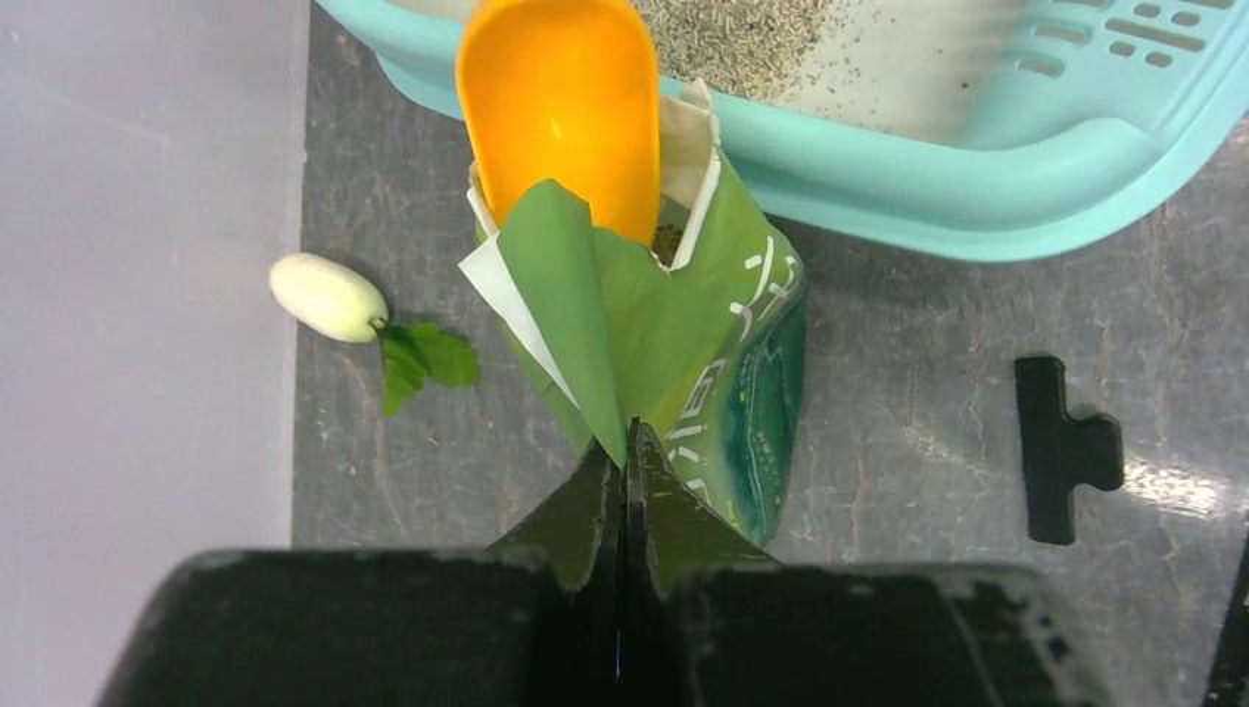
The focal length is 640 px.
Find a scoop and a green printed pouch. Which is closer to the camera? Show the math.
Scoop: at (557, 65), depth ≈ 19.9 cm
Green printed pouch: at (657, 342), depth ≈ 17.2 cm
Comparison: 17.2 < 19.9
Closer to the camera: green printed pouch
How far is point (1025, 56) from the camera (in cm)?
25.3
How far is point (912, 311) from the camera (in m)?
0.37
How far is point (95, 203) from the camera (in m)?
0.46
